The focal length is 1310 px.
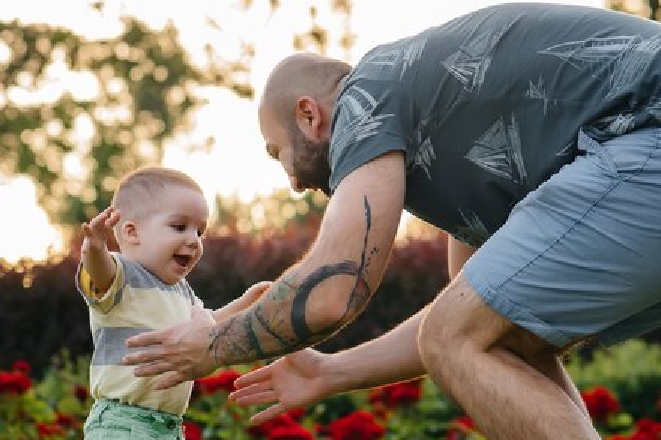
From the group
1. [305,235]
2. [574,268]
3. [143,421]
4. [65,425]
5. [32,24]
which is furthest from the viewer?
[32,24]

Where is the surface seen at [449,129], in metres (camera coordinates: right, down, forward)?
(0.32, -0.24, 3.50)

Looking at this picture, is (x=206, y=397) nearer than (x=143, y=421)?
No

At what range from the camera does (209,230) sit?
34.7 ft

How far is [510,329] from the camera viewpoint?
3372 millimetres

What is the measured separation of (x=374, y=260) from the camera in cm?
338

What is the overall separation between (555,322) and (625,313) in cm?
21

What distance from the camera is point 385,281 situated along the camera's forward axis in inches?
371

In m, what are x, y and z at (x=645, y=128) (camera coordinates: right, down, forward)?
(0.79, -0.23, 3.32)

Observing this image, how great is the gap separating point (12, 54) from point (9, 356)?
12.3m

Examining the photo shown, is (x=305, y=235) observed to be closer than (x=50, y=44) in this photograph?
Yes

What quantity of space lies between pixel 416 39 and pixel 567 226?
28.1 inches

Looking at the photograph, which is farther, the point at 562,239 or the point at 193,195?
the point at 193,195

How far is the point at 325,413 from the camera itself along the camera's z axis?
7792 millimetres

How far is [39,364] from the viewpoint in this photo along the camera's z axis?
9.09 metres

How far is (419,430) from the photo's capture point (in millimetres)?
7322

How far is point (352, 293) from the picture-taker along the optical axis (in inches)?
132

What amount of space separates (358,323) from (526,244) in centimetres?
580

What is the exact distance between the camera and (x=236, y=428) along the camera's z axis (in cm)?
648

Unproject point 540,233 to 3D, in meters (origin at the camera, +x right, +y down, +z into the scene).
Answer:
(0.52, 0.03, 3.25)

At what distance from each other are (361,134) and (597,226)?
63cm

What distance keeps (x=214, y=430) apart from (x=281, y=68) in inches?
133

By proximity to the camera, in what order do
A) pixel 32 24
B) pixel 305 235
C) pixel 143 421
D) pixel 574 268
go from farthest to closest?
pixel 32 24
pixel 305 235
pixel 143 421
pixel 574 268
